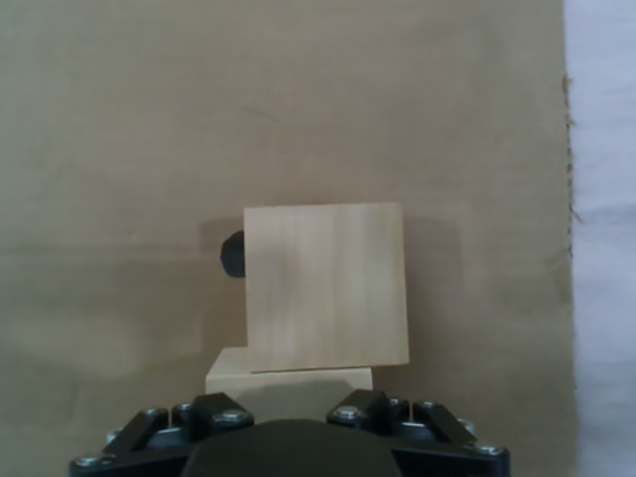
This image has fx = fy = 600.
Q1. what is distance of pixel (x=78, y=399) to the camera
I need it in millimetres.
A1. 272 mm

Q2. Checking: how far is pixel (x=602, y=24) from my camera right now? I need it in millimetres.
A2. 299 mm

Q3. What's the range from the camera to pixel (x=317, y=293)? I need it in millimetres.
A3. 221 mm

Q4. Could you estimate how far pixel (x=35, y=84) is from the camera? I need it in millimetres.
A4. 271 mm

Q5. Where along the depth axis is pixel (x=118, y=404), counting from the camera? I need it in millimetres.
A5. 273 mm

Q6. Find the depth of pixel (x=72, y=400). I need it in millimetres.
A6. 272 mm

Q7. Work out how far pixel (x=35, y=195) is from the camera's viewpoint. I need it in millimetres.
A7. 271 mm

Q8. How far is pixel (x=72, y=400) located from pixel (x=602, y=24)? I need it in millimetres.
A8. 310 mm

